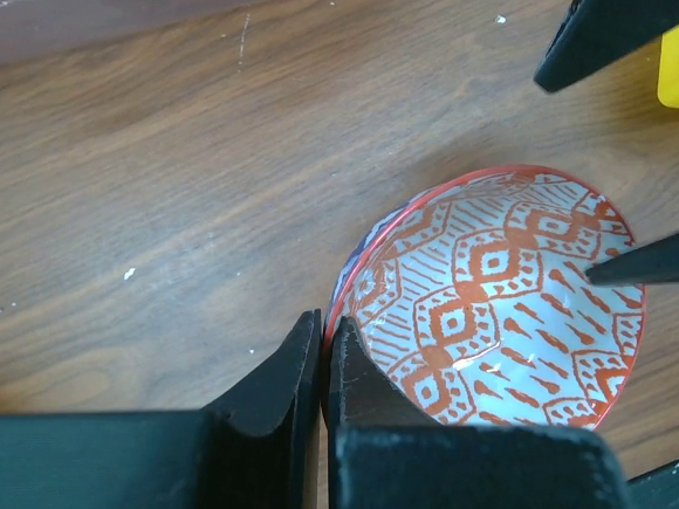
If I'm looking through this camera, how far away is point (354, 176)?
27.6 centimeters
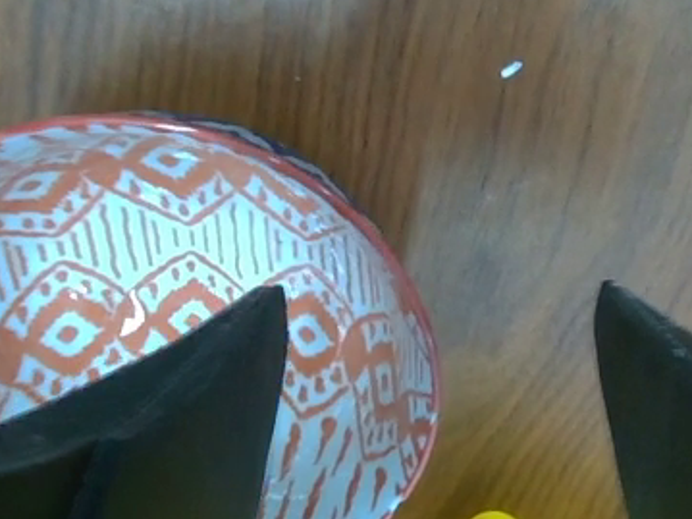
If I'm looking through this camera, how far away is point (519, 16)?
16.9 centimeters
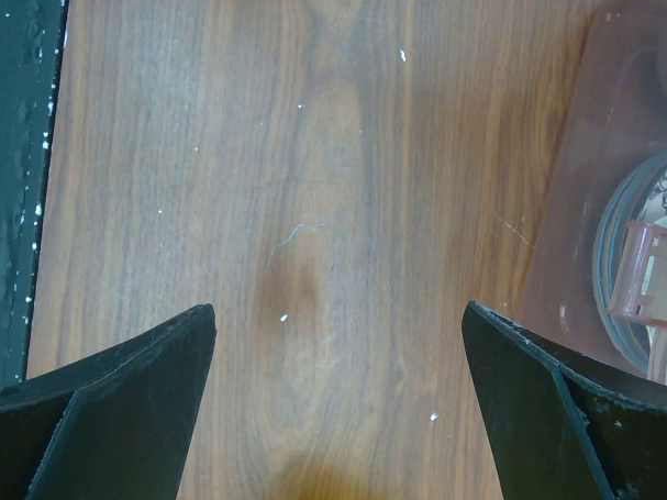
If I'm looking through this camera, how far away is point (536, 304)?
34.4 centimeters
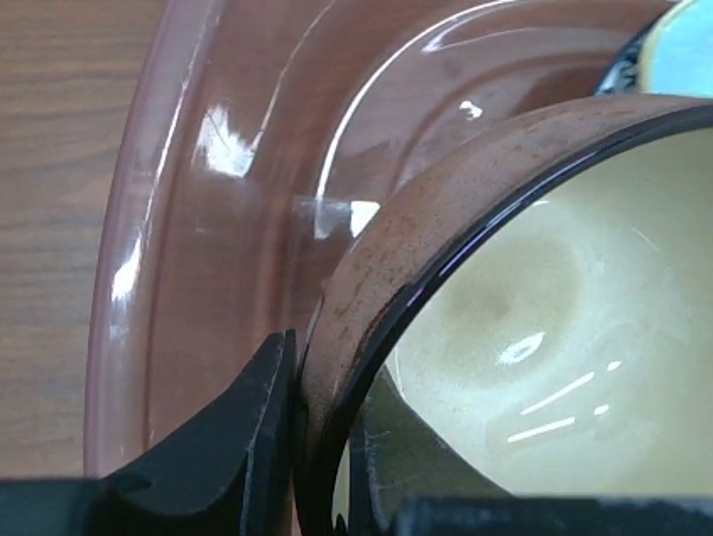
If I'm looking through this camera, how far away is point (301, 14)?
29.9 centimeters
